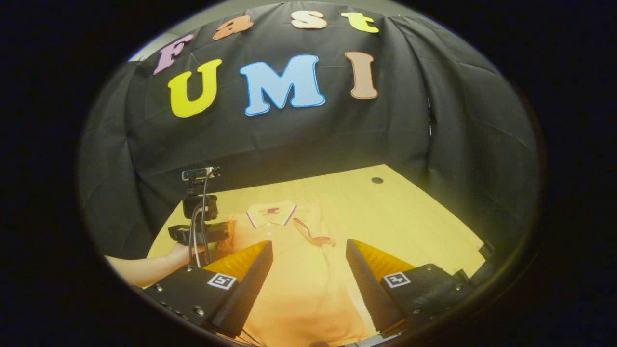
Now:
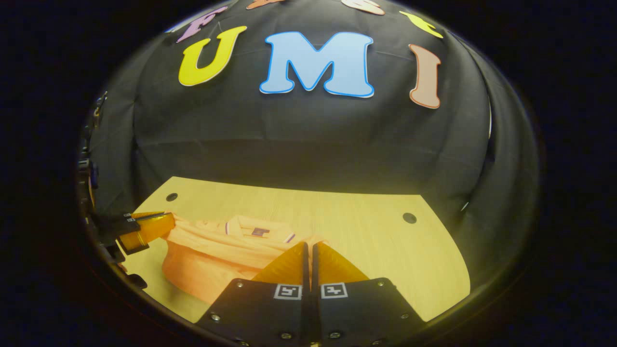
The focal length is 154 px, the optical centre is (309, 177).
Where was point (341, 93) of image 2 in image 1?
[303, 105]
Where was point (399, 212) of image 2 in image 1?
[368, 178]
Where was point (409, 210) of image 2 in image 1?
[376, 176]
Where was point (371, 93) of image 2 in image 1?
[323, 100]
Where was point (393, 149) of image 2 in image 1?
[350, 136]
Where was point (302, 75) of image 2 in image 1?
[274, 97]
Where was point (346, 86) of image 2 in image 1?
[306, 100]
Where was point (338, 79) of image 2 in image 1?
[299, 95]
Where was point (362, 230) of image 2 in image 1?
[343, 194]
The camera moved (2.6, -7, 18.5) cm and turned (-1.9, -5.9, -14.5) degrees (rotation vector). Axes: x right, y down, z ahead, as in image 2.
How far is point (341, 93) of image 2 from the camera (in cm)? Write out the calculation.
Match in image 1: (303, 105)
Lens distortion: too large to triangulate
Depth ≈ 38.2 cm
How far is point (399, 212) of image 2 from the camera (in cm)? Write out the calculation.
Match in image 1: (368, 178)
Lens distortion: too large to triangulate
Depth ≈ 43.5 cm
